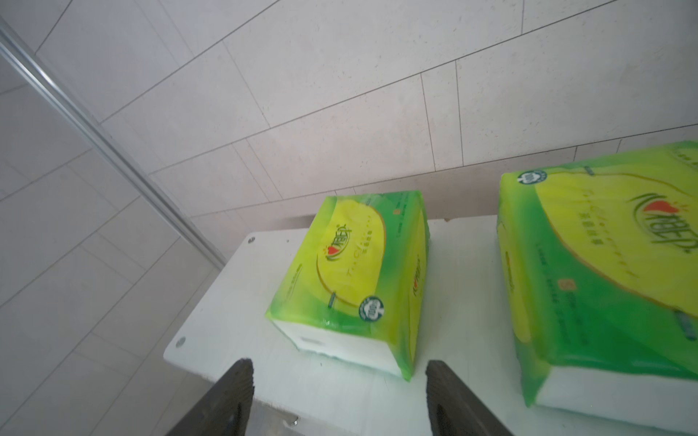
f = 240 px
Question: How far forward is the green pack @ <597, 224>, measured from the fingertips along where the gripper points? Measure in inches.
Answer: Around 2.0 in.

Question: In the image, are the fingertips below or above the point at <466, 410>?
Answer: Above.

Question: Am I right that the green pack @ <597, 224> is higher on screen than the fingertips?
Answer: Yes.

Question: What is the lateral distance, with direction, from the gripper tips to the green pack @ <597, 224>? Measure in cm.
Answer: 13.2 cm to the right.

